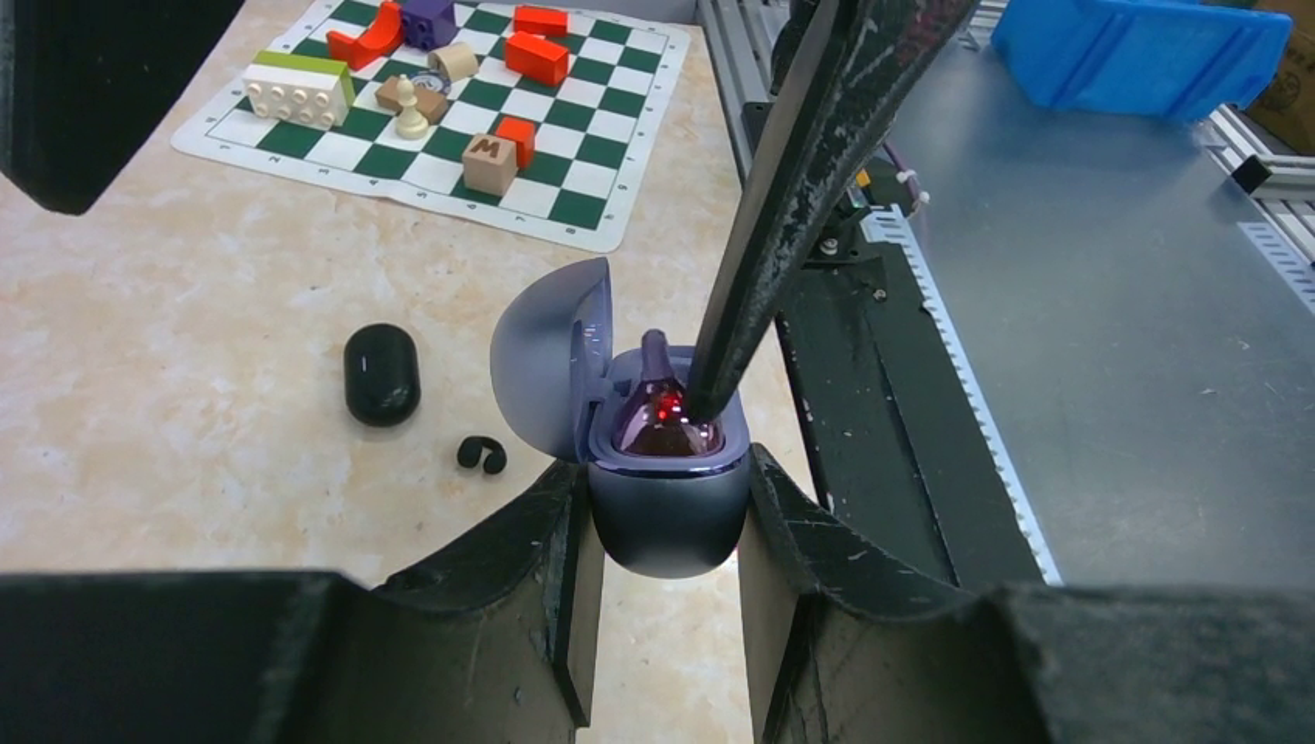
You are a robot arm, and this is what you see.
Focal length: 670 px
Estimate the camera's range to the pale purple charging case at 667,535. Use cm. 10.4 centimeters or so.
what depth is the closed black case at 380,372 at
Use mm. Close to 372 millimeters.
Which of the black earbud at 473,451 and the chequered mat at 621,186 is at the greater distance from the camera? The chequered mat sits farther back.
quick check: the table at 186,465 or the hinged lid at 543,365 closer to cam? It's the hinged lid.
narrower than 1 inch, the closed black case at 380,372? No.
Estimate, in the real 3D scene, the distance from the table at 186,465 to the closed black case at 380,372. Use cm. 10.7 centimeters or so.
